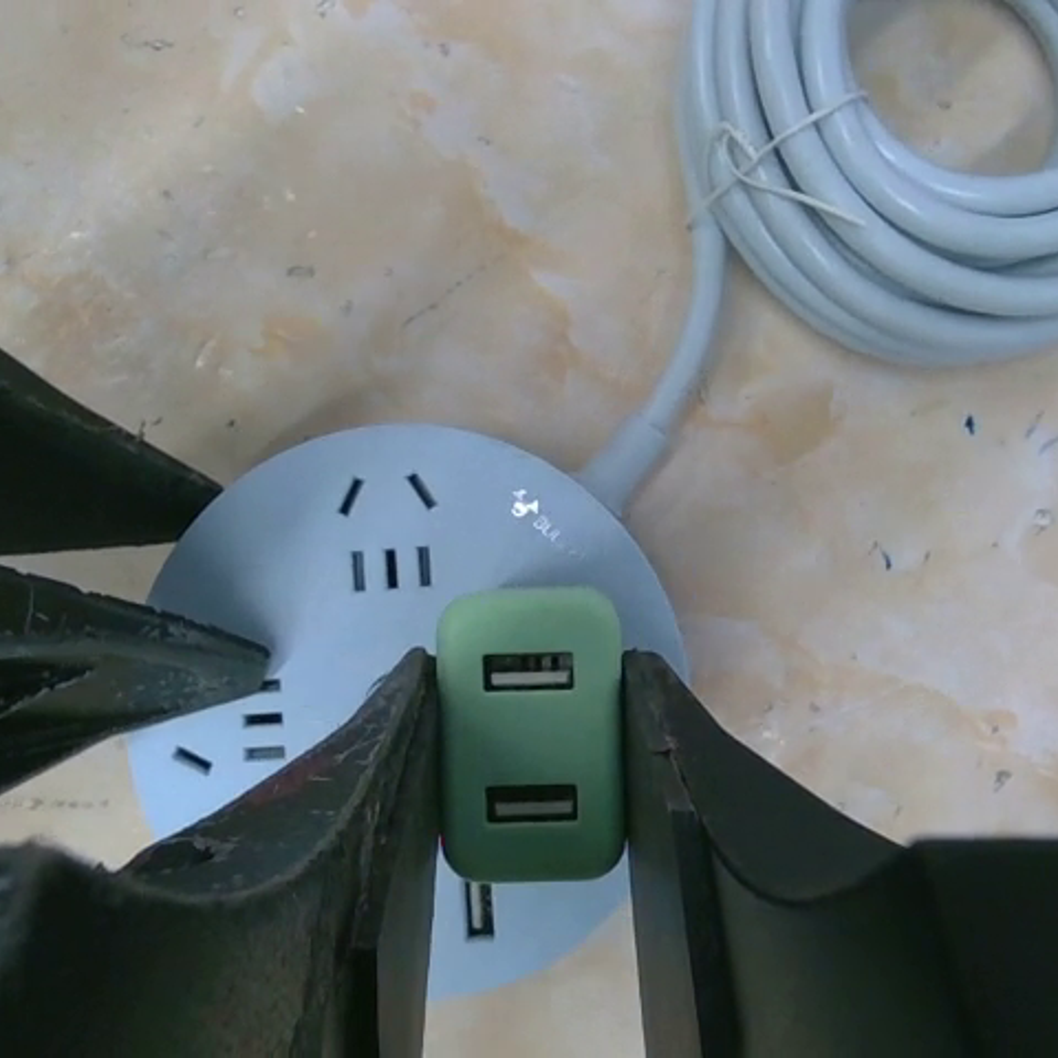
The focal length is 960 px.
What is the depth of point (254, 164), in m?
0.209
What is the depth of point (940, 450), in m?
0.205
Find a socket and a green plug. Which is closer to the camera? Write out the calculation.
Socket: pixel (391, 519), depth ≈ 18.0 cm
Green plug: pixel (532, 810), depth ≈ 13.0 cm
Compare the depths: 13.0 < 18.0
Closer: green plug
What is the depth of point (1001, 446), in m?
0.204
